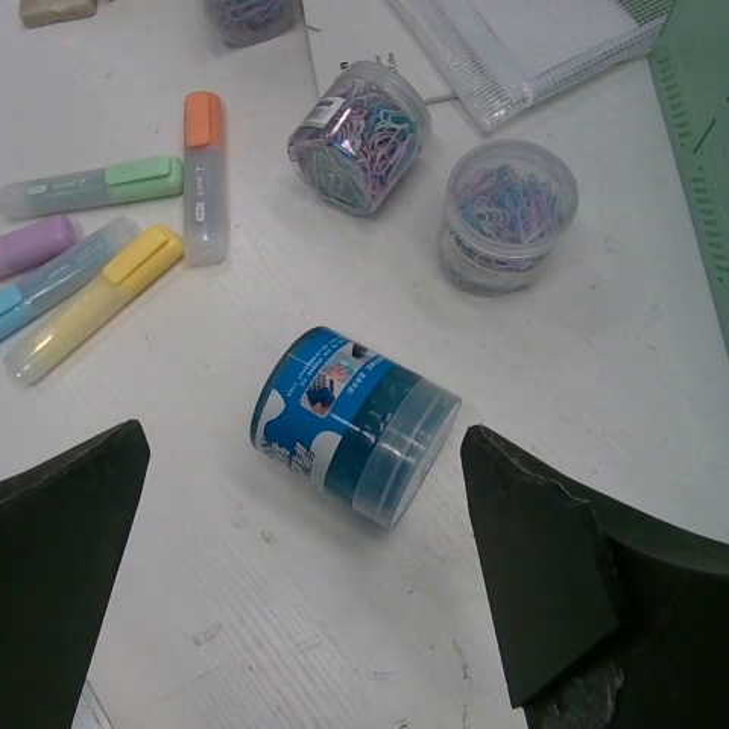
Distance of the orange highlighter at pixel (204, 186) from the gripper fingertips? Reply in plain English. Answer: The separation between the fingertips and the orange highlighter at pixel (204, 186) measures 0.241 m.
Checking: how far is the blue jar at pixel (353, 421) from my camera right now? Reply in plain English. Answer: From the lens, the blue jar at pixel (353, 421) is about 0.231 m away.
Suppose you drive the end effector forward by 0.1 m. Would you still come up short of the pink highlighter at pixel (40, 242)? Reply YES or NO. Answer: YES
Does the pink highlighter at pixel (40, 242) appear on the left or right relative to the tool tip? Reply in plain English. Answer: For alignment with the pink highlighter at pixel (40, 242), the direction of travel is left.
